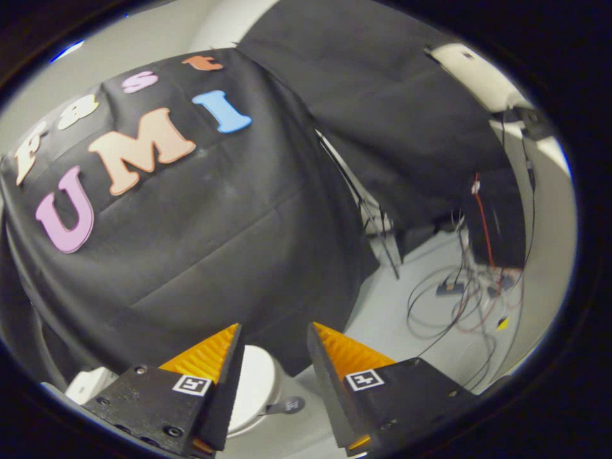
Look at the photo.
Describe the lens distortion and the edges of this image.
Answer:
The view has strong fisheye distortion, with a dark rounded border around the edges.
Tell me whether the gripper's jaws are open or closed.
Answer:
The gripper's jaws are open, with a gap between them.
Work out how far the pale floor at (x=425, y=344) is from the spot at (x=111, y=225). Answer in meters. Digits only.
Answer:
0.988
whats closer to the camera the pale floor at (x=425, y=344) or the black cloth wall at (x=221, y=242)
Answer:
pale floor
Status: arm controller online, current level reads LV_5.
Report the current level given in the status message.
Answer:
The current level is LV_5.
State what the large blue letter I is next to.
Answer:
The blue letter I is next to the large letter M on the black cloth.
